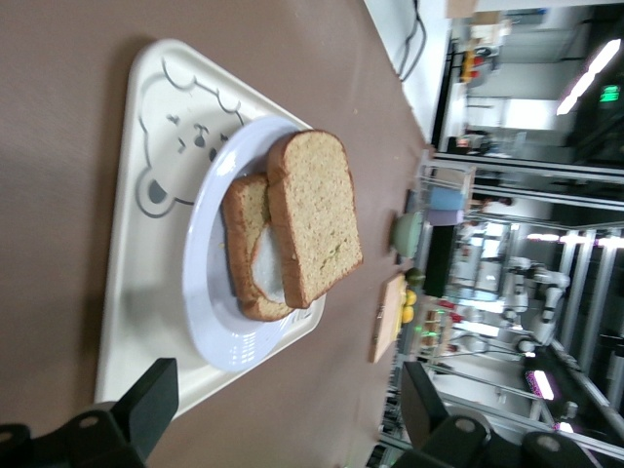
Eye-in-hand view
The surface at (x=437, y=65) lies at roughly 50.6 in from the camera.
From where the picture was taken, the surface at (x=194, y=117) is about 10.7 in away.
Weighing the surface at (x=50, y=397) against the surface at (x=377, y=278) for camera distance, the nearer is the surface at (x=50, y=397).
